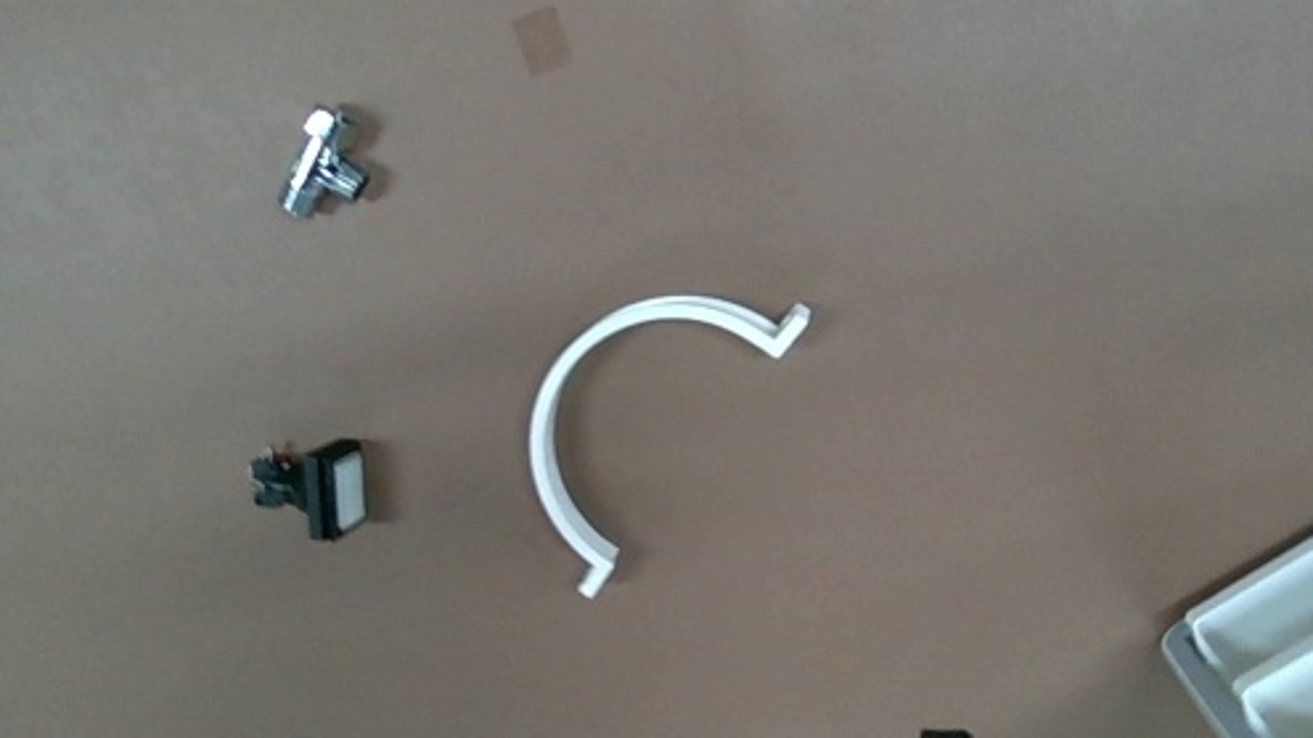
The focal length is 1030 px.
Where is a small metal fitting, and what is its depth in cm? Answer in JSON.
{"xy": [321, 170], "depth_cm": 53.1}
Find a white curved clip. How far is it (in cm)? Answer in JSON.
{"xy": [745, 324], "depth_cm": 52.5}
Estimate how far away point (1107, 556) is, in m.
0.558
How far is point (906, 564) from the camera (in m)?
0.568
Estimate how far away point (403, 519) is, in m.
0.588
